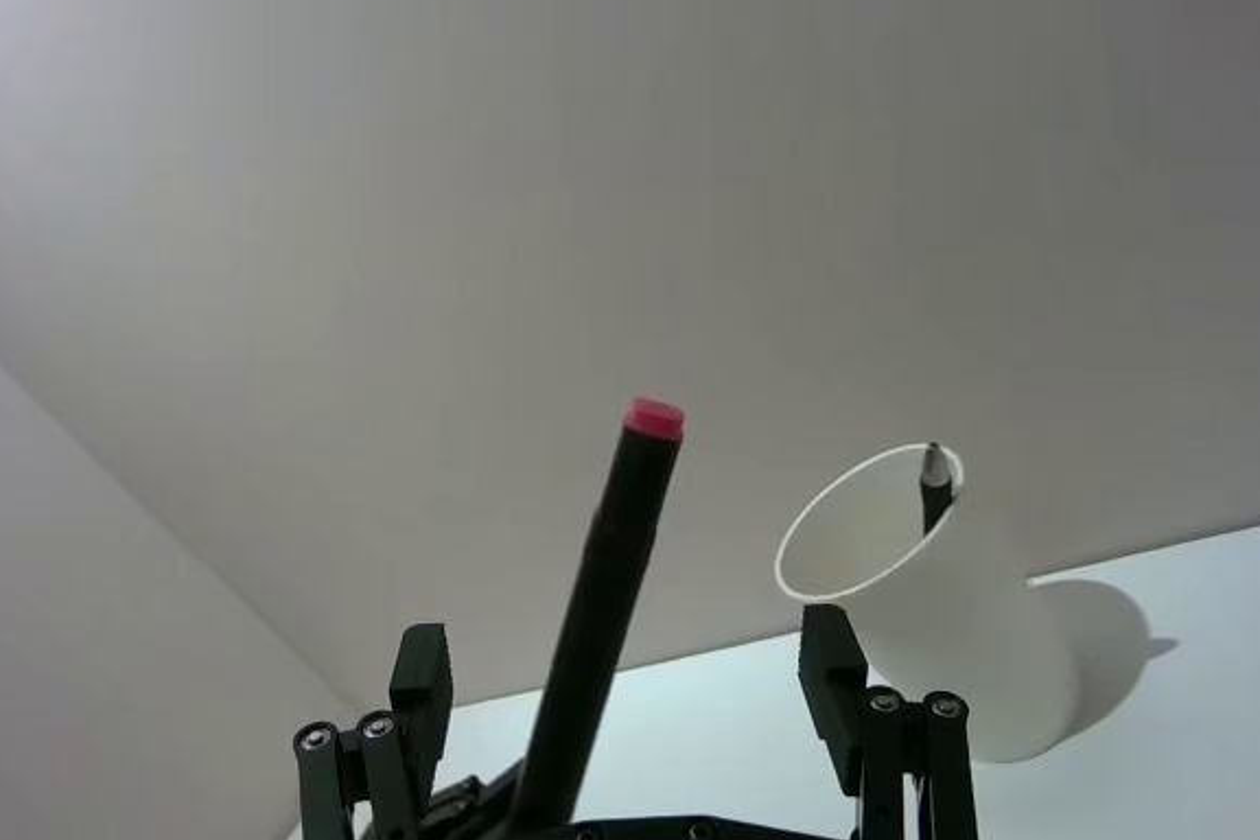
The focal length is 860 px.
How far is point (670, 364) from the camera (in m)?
0.46
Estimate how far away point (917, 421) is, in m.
0.41
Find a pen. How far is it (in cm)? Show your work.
Pixel: (598, 604)
Endpoints: (565, 615), (625, 634)
Apparent span = sqrt((625 - 565)^2 + (634 - 615)^2) = 63 px
Physical span: about 1.1 cm
Distance = focal length * physical span / apparent span = 860 * 1.1 / 63 = 15.0 cm
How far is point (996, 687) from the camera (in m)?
0.33
